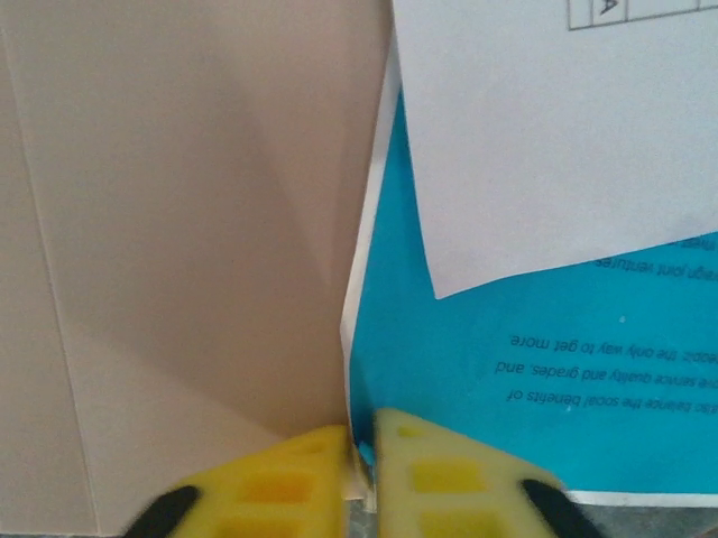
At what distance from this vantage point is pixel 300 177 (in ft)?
0.26

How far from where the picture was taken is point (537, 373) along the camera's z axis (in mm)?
98

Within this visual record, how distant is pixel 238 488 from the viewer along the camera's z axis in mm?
65

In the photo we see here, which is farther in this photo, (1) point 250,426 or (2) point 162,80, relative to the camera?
(1) point 250,426

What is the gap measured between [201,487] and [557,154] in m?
0.08

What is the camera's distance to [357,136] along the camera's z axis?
8.0 cm

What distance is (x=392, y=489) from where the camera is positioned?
64 millimetres

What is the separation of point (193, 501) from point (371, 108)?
69 millimetres

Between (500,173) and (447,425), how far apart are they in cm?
5.6

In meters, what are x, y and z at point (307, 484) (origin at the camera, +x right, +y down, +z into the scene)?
(-0.007, 0.034, 0.069)

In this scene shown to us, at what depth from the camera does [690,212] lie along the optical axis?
91 millimetres

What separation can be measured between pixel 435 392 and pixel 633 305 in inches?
1.86

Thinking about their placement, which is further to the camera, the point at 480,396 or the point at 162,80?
the point at 480,396

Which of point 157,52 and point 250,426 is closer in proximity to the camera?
point 157,52

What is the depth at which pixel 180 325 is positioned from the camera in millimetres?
87

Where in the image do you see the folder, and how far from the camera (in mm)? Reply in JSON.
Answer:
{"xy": [168, 224], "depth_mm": 80}

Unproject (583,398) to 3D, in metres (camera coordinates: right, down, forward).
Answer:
(0.053, 0.030, 0.101)

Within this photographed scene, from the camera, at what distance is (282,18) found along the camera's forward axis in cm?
7.2
